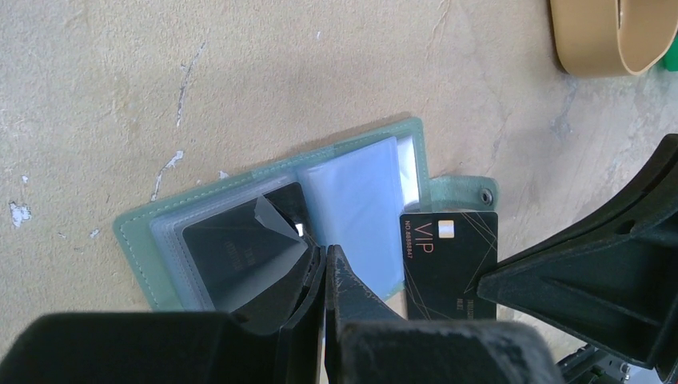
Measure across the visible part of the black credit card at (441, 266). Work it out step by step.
Physical size ~ 5.1 cm
Opposite edges: (404, 266), (493, 266)
Size in the image = 493 - 404 = 89 px
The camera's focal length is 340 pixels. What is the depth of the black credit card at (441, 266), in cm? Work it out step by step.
Distance from the camera = focal length * physical size / size in the image = 340 * 5.1 / 89 = 19.5 cm
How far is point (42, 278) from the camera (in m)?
0.127
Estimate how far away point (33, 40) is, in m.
0.114
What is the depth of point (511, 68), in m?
0.237
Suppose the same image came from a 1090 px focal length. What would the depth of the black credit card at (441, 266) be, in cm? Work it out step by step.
Distance from the camera = focal length * physical size / size in the image = 1090 * 5.1 / 89 = 62.5 cm
